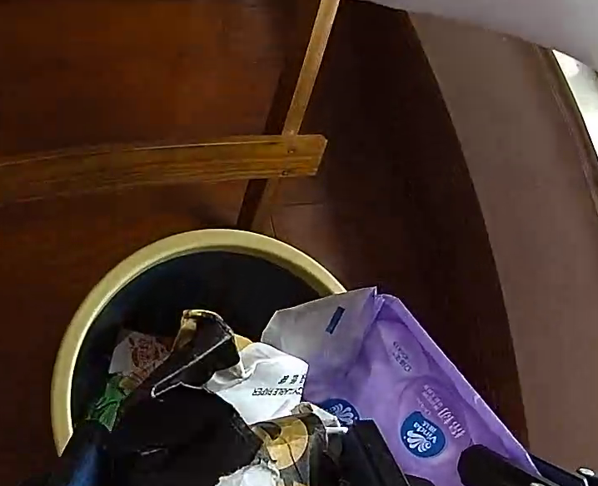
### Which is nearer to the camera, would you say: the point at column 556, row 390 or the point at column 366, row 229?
point at column 556, row 390

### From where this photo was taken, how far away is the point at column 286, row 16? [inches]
35.2

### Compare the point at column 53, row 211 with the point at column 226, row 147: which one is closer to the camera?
point at column 226, row 147

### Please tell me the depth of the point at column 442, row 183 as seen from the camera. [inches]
33.1

